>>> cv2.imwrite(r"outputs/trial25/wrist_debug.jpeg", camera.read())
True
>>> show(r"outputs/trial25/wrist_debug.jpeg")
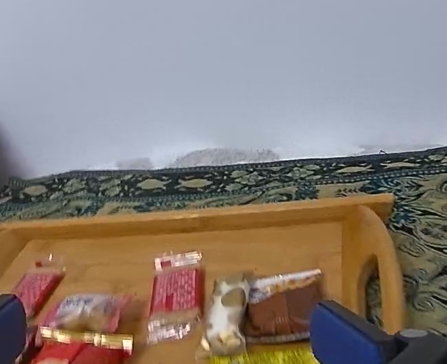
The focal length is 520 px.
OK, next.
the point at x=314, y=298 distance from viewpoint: 12.4 inches
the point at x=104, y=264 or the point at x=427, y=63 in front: the point at x=104, y=264
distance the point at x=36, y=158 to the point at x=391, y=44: 19.8 inches
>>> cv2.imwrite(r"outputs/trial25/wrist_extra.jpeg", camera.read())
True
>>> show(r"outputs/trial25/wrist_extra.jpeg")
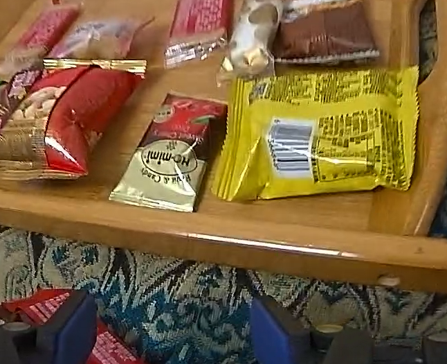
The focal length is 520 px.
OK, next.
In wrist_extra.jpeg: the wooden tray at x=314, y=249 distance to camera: 7.0 inches
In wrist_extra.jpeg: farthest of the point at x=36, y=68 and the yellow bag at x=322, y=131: the point at x=36, y=68
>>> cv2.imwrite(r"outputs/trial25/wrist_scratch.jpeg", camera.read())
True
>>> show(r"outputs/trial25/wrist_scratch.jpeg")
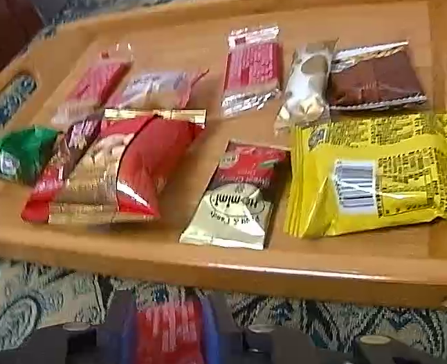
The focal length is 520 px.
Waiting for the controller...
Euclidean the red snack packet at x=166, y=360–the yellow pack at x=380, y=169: 5.7 inches
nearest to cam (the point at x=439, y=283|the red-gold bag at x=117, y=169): the point at x=439, y=283
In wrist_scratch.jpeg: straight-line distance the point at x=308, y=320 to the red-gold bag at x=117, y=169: 4.5 inches
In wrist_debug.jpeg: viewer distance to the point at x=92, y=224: 18.2 inches
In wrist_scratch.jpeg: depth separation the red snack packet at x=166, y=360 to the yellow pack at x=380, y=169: 4.3 inches
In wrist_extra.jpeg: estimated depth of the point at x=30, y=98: 9.7 inches
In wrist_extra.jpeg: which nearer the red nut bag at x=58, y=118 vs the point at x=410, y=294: the point at x=410, y=294
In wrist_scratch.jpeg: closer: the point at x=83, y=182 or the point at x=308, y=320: the point at x=308, y=320
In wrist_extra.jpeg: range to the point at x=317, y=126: 8.3 inches
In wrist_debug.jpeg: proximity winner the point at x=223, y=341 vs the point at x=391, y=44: the point at x=223, y=341
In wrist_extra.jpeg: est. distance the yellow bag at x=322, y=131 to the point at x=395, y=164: 1.4 inches
